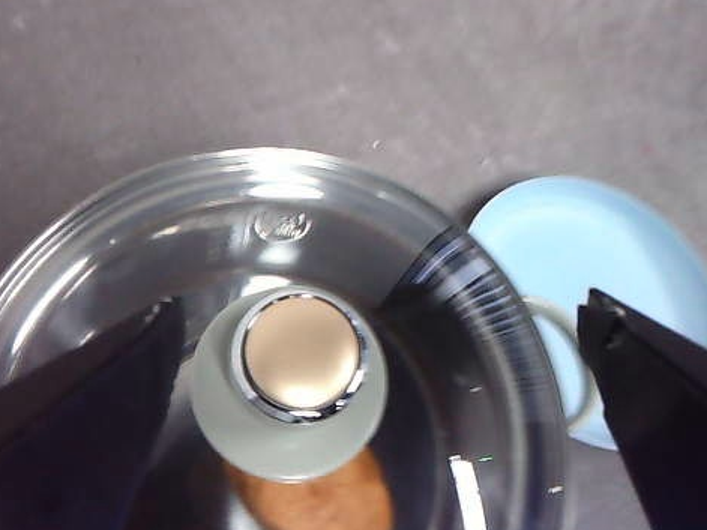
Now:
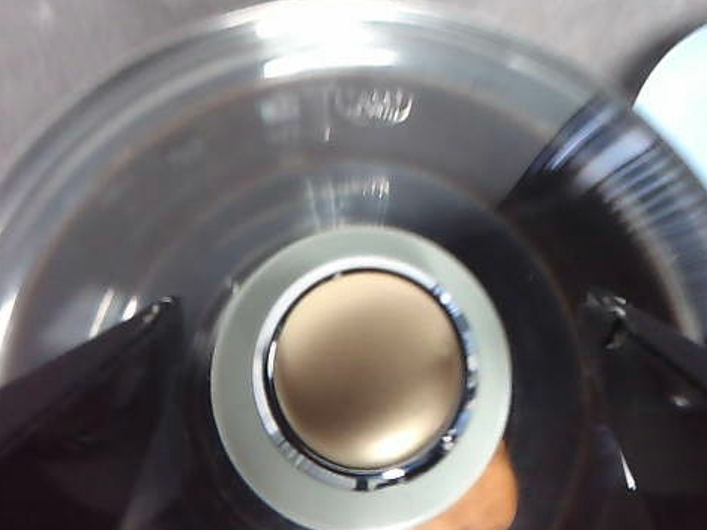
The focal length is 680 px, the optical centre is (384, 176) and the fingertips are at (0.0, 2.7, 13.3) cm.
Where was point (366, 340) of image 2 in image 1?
[302, 335]
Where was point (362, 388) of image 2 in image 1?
[298, 362]
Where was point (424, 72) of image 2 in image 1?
[326, 201]
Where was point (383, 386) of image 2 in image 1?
[311, 362]
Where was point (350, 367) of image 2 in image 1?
[291, 350]
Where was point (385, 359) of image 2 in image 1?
[312, 347]
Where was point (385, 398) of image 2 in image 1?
[311, 369]
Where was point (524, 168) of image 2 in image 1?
[396, 281]
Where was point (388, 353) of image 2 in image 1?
[314, 343]
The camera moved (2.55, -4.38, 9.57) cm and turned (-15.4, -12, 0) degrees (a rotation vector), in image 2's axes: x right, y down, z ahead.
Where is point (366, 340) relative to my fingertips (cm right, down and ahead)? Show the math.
Same point in image 1: (302, 335)
Lens distortion: small
Without the rotation = (302, 335) rotated by (15.4, 12, 0) degrees = (446, 149)
Parallax in y = 149 − 340 = -191 px
Pixels from centre = 149 − 176 = -27 px
Depth = (focal length × move down − pixels from centre × move ahead) ÷ parallax = (680 × (-4.38) − (-27) × 9.57) ÷ (-191) = (-2978.4 − (-258.39)) ÷ (-191) = -2720.01 ÷ (-191) = 14.2 cm
Right of the camera = (x − centre x) × depth ÷ focal length = (366 − 384) × 14.2 ÷ 680 = -0.4 cm
Down from the camera = (y − centre y) × depth ÷ focal length = (340 − 176) × 14.2 ÷ 680 = 3.4 cm
From the fingertips = (right, down, depth) − fingertips = (-0.4, 3.4, 14.2) − (0.0, 2.7, 13.3) = (-0.4, 0.7, 0.9) cm
Between the fingers? maybe
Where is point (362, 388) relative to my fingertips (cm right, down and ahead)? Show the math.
Same point in image 1: (298, 362)
Lens distortion: small
Without the rotation = (298, 362) rotated by (15.4, 12, 0) degrees = (442, 174)
Parallax in y = 174 − 388 = -214 px
Pixels from centre = 174 − 176 = -2 px
Depth = (focal length × move down − pixels from centre × move ahead) ÷ parallax = (680 × (-4.38) − (-2) × 9.57) ÷ (-214) = (-2978.4 − (-19.14)) ÷ (-214) = -2959.26 ÷ (-214) = 13.8 cm
Right of the camera = (x − centre x) × depth ÷ focal length = (362 − 384) × 13.8 ÷ 680 = -0.4 cm
Down from the camera = (y − centre y) × depth ÷ focal length = (388 − 176) × 13.8 ÷ 680 = 4.3 cm
From the fingertips = (right, down, depth) − fingertips = (-0.4, 4.3, 13.8) − (0.0, 2.7, 13.3) = (-0.4, 1.6, 0.5) cm
Between the fingers? maybe
